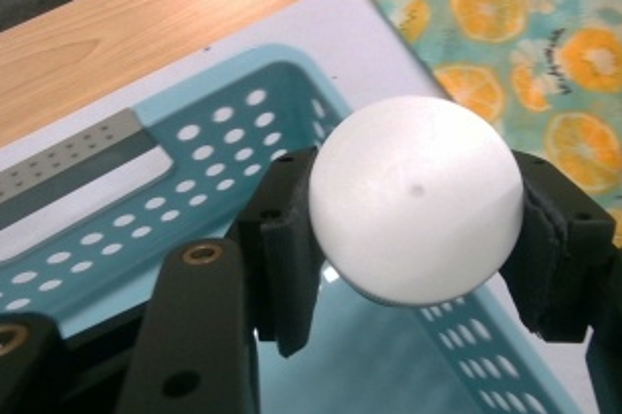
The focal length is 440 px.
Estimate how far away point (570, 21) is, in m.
0.28
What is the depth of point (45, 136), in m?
0.24
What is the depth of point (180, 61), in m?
0.26
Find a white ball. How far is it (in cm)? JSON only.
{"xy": [417, 182], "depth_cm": 8.9}
